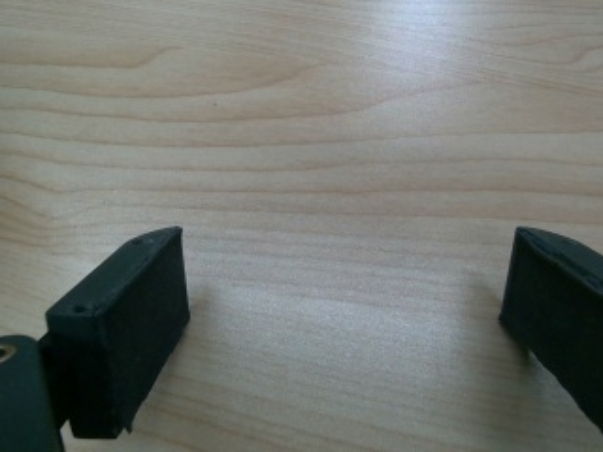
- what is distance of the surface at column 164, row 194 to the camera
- 121 millimeters
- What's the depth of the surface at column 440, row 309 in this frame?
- 102 millimeters
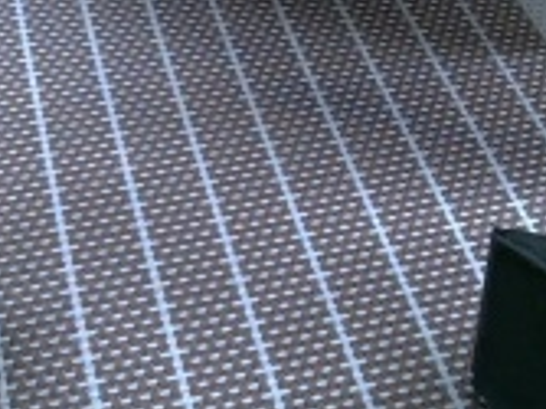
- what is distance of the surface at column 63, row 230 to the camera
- 112 millimeters
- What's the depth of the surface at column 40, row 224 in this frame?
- 112 millimeters
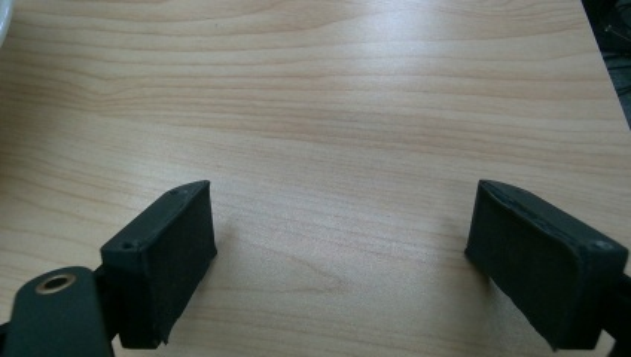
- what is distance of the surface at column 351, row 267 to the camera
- 100 millimeters
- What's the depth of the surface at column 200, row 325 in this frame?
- 92 millimeters
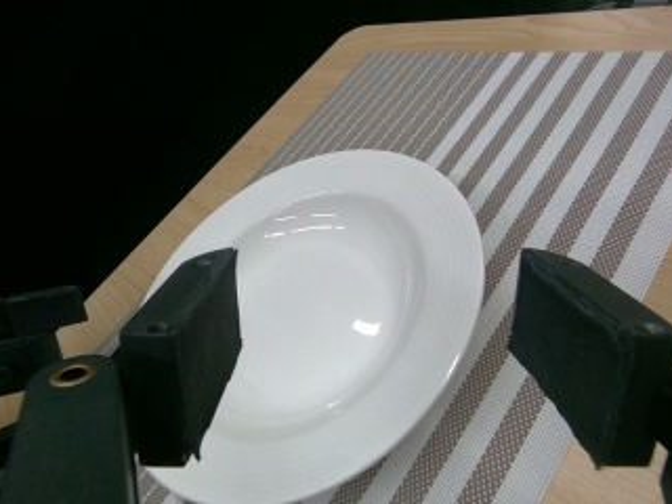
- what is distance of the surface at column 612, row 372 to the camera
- 68 millimeters
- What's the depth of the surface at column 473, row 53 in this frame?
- 364 millimeters
